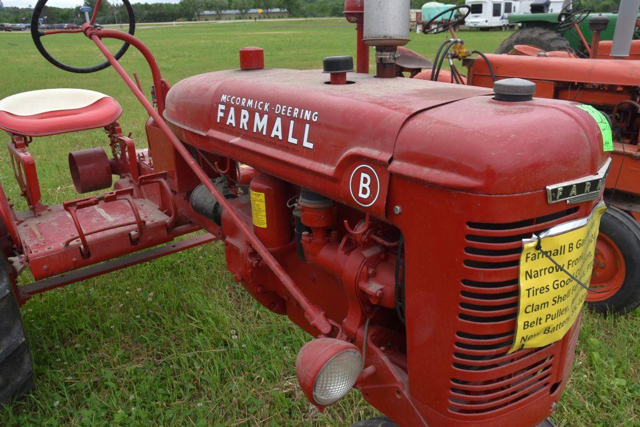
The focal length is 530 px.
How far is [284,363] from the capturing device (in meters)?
2.59

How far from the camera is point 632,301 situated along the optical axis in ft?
9.62

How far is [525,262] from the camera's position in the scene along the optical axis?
1301 mm

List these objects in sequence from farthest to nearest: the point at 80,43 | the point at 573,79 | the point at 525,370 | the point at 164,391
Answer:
the point at 80,43
the point at 573,79
the point at 164,391
the point at 525,370

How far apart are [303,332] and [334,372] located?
130cm

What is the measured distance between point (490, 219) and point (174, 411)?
5.64 feet

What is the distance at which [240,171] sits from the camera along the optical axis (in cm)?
253

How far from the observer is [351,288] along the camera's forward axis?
5.44 ft

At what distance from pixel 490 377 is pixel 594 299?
2.01 m

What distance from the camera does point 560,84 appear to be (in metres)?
3.68

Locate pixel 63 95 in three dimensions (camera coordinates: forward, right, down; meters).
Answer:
(3.19, -1.53, -0.71)

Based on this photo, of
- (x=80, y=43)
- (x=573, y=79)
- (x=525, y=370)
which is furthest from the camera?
(x=80, y=43)

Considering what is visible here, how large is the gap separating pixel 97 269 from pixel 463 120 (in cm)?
219

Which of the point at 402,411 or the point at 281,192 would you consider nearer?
the point at 402,411

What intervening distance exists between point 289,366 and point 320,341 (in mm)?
1099

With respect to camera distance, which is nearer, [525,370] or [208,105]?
[525,370]

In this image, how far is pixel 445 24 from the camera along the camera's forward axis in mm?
3520

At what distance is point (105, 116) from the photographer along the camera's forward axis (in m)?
3.08

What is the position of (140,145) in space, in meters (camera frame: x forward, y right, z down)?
(6.25, -2.10, -0.80)

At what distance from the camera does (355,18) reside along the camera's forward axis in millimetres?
2215

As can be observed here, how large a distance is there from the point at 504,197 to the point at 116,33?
7.17ft

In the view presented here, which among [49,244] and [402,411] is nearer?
[402,411]

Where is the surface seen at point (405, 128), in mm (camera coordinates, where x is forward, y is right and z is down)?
(1405, 226, -223)
